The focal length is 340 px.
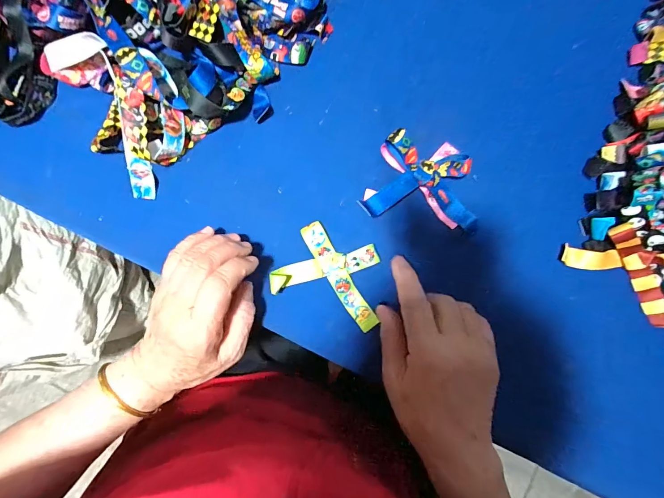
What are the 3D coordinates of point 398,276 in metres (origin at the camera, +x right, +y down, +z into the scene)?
(0.060, 0.024, 0.307)

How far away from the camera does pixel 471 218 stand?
0.356 meters

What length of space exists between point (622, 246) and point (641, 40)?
24.9 centimetres

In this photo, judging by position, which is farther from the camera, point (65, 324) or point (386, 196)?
point (65, 324)

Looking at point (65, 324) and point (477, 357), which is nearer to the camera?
point (477, 357)

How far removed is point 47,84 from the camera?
1.116 feet

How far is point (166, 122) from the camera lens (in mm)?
331

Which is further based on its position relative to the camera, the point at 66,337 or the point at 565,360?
the point at 66,337

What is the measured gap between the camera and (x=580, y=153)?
1.261ft

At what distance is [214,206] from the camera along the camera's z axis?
0.348 m

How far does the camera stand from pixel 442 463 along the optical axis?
25.9 centimetres

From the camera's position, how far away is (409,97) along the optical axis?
0.387 metres

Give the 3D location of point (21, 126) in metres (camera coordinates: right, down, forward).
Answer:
(-0.306, -0.120, 0.336)

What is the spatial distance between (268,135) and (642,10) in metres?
0.468

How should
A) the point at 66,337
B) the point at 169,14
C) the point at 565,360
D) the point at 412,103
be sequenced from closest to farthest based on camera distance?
the point at 169,14 → the point at 412,103 → the point at 565,360 → the point at 66,337

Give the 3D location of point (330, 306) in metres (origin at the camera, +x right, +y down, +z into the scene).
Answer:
(-0.002, 0.058, 0.345)

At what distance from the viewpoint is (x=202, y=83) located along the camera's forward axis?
31.6 centimetres

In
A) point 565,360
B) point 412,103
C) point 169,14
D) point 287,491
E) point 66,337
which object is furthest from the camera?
point 66,337

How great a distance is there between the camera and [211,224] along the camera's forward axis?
347 mm

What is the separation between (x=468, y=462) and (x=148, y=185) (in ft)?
1.210

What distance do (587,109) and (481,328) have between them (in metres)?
0.297

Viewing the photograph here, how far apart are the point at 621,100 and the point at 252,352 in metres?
0.533

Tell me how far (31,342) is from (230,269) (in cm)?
82.1
